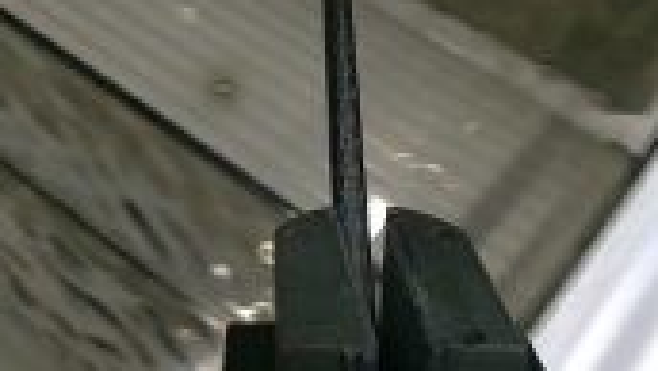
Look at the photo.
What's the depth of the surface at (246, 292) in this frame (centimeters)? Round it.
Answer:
I'd say 20 centimeters.
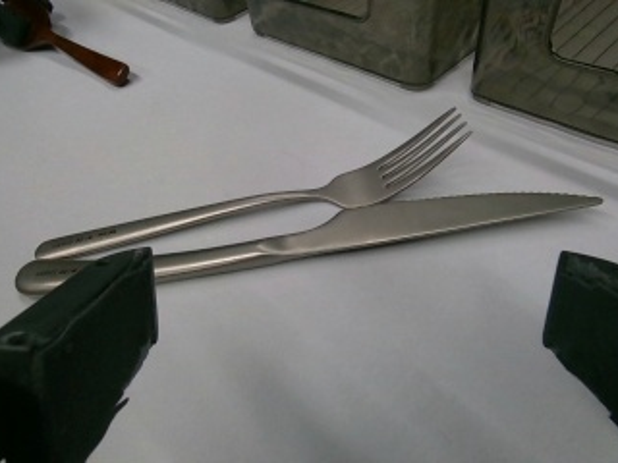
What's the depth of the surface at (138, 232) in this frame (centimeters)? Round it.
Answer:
I'd say 18 centimeters.
